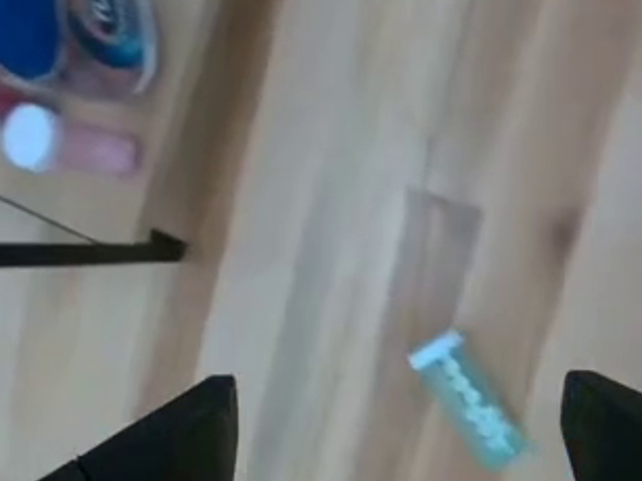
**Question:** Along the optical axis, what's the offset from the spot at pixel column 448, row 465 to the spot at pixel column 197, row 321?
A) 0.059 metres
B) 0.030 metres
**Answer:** A) 0.059 metres

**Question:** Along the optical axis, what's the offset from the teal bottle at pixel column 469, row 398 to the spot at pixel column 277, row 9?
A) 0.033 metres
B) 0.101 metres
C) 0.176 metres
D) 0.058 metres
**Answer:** D) 0.058 metres

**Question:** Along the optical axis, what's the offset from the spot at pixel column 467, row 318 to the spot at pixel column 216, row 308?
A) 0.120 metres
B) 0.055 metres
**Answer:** B) 0.055 metres

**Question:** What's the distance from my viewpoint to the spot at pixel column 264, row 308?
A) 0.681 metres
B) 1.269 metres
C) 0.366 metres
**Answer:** C) 0.366 metres

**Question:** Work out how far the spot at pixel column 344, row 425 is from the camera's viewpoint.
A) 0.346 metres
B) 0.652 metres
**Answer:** A) 0.346 metres

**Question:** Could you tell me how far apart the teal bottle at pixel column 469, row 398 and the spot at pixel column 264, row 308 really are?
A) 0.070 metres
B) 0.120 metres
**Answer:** B) 0.120 metres

